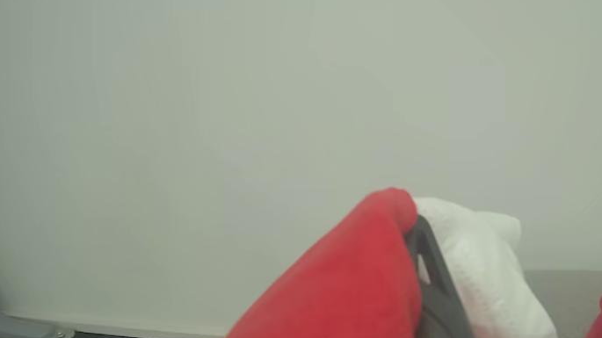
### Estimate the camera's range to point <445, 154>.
That's 26.7 in.

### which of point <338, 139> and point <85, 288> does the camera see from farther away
I think point <85, 288>.

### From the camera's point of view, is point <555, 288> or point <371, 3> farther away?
It's point <371, 3>.

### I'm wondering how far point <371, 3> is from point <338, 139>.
Around 8.5 in, point to point.

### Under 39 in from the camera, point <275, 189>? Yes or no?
yes

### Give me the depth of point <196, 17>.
The depth is 28.6 in.

